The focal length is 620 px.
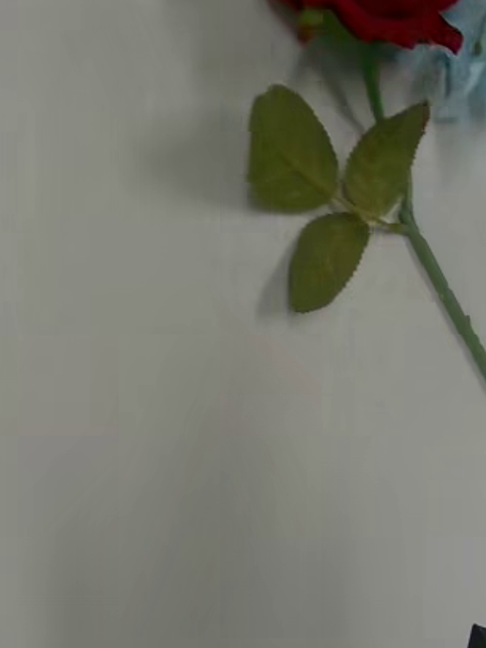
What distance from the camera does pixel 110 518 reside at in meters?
0.243

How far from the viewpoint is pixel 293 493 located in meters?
0.278

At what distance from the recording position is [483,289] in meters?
0.326

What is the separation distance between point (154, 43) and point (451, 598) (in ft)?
0.971

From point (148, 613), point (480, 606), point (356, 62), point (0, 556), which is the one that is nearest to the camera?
point (0, 556)

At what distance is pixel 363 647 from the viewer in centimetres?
29.4

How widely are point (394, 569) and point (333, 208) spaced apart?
17.4cm

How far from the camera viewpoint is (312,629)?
282mm

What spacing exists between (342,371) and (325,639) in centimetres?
12.3

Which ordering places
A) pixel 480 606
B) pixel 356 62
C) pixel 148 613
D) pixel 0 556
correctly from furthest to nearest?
pixel 480 606 > pixel 356 62 > pixel 148 613 > pixel 0 556

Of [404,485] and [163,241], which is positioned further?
[404,485]

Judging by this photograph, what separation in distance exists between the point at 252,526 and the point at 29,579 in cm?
9.5

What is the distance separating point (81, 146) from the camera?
0.784 ft

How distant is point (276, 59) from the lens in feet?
0.904

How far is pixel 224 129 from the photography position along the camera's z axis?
0.868ft

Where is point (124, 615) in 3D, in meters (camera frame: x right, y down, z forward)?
(-0.048, 0.118, 0.245)

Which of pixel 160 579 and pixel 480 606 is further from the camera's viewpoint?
pixel 480 606

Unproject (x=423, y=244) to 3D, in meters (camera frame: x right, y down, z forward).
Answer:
(0.087, -0.038, 0.309)

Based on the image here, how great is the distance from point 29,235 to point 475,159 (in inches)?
8.83

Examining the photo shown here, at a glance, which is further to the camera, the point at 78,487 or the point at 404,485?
the point at 404,485

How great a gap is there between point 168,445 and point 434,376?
0.457ft

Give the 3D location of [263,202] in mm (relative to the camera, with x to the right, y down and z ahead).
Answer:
(8, -52, 269)

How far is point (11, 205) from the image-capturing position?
0.747ft
